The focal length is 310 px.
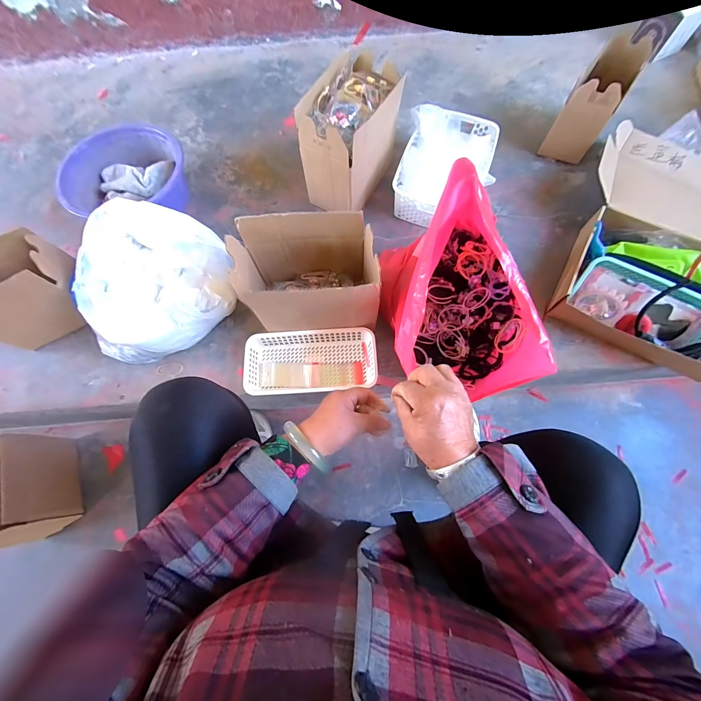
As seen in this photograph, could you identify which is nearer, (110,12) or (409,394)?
(409,394)

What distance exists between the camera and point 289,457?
1.112ft

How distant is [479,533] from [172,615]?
0.894 feet

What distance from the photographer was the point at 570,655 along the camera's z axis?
0.790ft

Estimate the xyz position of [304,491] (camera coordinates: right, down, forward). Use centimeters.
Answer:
(-11.3, 34.6, 76.0)

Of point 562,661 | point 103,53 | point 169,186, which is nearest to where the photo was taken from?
point 562,661

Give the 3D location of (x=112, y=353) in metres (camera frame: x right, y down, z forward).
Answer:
(-0.517, 0.006, 0.672)

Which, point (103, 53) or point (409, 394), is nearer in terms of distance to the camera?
point (409, 394)

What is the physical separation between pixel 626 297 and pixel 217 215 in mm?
944

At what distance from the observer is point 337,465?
30.72 inches

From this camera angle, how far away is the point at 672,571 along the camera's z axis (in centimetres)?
69.1

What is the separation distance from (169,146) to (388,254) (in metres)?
0.612

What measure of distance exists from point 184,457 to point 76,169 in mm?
814

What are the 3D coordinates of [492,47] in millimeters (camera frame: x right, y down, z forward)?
(466, -996, 1016)

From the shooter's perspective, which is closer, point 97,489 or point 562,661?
point 562,661

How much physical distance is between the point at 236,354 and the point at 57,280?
1.168ft

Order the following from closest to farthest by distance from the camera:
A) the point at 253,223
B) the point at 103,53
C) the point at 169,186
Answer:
the point at 253,223
the point at 169,186
the point at 103,53

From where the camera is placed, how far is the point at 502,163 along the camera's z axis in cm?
83.8

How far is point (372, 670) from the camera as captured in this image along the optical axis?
0.182 metres

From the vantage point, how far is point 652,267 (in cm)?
65.5

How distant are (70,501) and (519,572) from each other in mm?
958

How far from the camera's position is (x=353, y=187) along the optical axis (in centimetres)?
69.1

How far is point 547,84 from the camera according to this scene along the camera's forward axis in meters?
0.963
